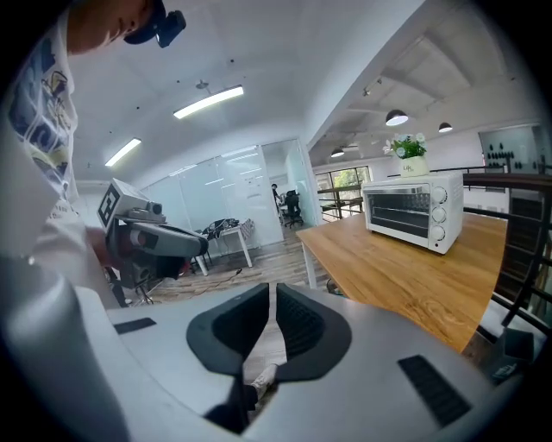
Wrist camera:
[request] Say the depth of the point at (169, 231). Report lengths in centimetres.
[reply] The depth is 13.3 centimetres.
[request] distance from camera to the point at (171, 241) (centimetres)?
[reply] Its depth is about 13.1 centimetres.
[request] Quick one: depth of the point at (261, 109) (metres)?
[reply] Its depth is about 2.571 metres.
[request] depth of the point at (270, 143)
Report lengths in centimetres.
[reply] 291.6 centimetres from the camera.
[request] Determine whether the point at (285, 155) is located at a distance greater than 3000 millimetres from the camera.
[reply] Yes
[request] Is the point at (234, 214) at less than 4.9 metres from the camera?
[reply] Yes
